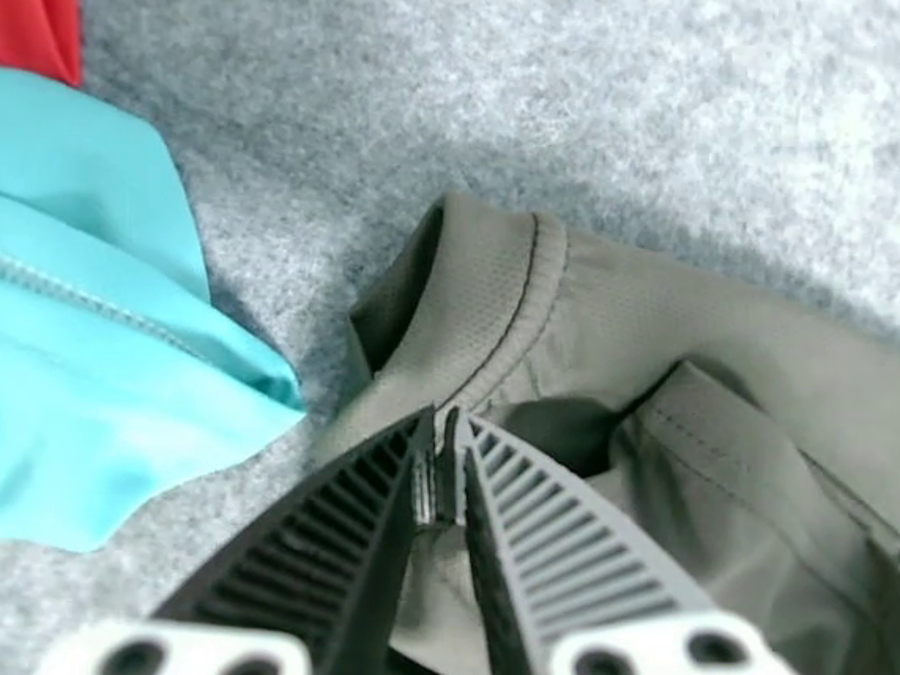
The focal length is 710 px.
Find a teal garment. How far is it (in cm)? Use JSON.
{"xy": [114, 390], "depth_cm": 12.8}
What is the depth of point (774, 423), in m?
0.133
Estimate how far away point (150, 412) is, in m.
0.131
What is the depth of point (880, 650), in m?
0.157
